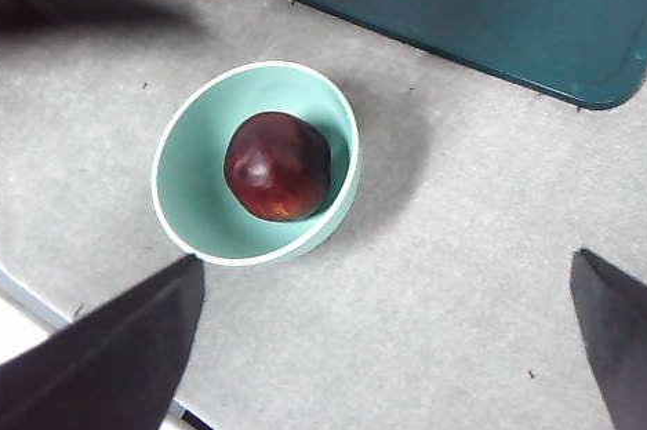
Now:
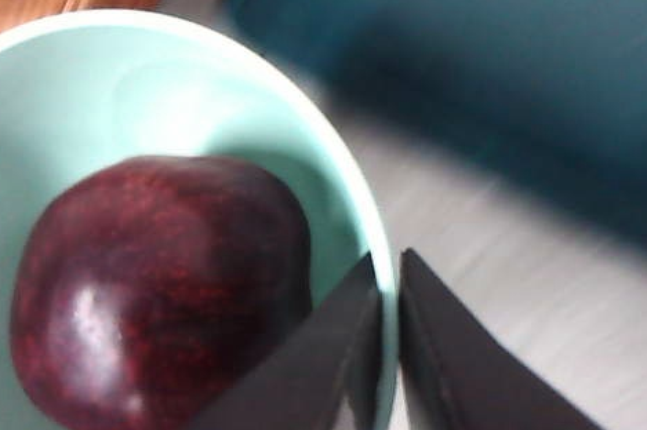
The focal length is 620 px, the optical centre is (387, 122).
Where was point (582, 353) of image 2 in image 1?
[462, 122]
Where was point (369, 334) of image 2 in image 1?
on the gripper
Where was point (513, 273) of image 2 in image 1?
[430, 88]
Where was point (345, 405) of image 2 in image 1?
on the gripper
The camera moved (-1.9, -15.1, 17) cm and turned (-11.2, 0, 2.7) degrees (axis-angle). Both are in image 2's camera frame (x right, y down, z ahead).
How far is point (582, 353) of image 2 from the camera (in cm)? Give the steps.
Same point in image 1: (462, 122)
Lens distortion: small
Corrected for the turn = (462, 122) rotated by (11.2, 0, -2.7) degrees = (461, -4)
Parallax in y = -4 - 353 = -357 px
Pixels from centre = -4 - 122 = -126 px
Depth = (focal length * move down - pixels from centre * move ahead) / parallax = (620 * (-15.1) - (-126) * 17) / (-357) = (-9362 - (-2142)) / (-357) = -7220 / (-357) = 20.2 cm
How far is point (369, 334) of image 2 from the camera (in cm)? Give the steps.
Same point in image 1: it moves with the camera, so can't triangulate
Estimated depth ≈ 9.6 cm
